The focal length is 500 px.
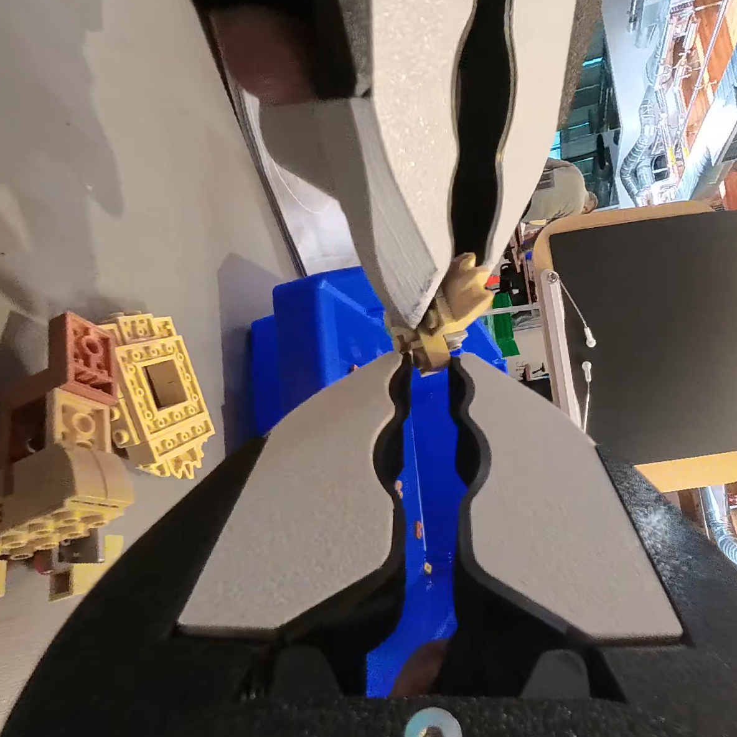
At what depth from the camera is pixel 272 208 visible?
0.316 metres

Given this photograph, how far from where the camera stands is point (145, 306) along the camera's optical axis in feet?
0.686

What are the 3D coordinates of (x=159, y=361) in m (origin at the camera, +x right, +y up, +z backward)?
(-0.072, 0.002, -0.191)

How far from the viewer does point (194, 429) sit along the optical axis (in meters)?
0.198

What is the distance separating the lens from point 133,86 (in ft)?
0.740

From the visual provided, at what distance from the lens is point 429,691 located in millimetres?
88

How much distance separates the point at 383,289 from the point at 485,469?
0.182ft

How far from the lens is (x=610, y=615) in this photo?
0.199 feet

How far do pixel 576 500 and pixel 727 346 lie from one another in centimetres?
62.3

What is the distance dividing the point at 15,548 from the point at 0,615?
21mm

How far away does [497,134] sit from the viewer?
120mm

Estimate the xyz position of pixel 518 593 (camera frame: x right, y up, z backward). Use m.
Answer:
(0.021, -0.031, -0.065)

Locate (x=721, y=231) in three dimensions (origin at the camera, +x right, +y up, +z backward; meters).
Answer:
(0.433, 0.167, -0.567)

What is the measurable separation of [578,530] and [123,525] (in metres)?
0.159

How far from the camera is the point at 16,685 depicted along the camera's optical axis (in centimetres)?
14.2

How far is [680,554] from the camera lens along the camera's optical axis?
0.068 meters
